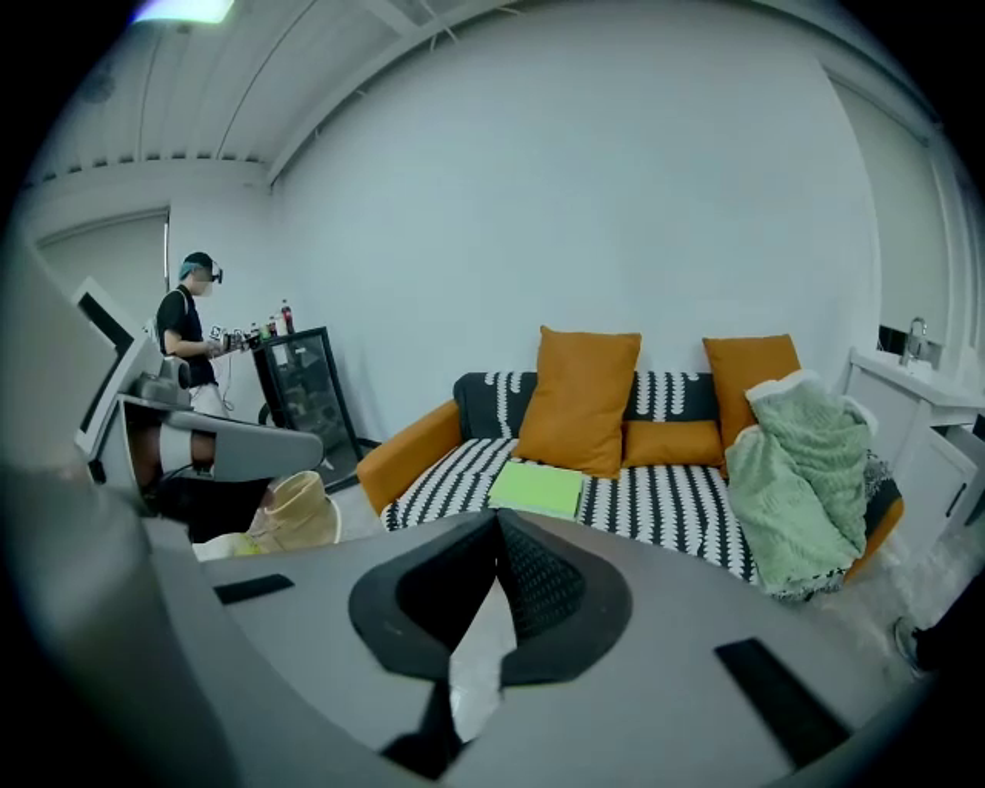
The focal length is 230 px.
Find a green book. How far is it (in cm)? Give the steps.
Pixel: (536, 487)
Endpoints: (496, 481), (579, 498)
Apparent span = √((579 - 496)² + (498 - 481)²) = 85 px
True span ≈ 24.3 cm
Distance from the camera = focal length × true span / apparent span = 230 × 24.3 / 85 = 65.8 cm
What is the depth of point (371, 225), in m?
1.081
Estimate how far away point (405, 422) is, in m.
1.505
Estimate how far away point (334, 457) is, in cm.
134.2
